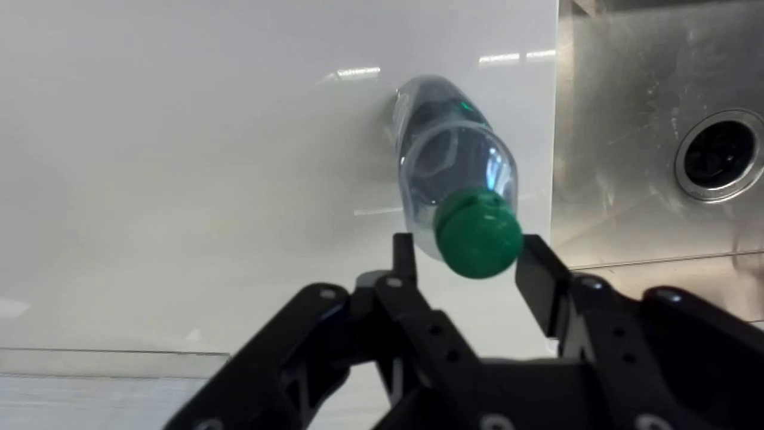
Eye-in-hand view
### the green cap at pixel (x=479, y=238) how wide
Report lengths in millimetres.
Around 28 millimetres

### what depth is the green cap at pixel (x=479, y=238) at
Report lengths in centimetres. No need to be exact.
Around 15 centimetres

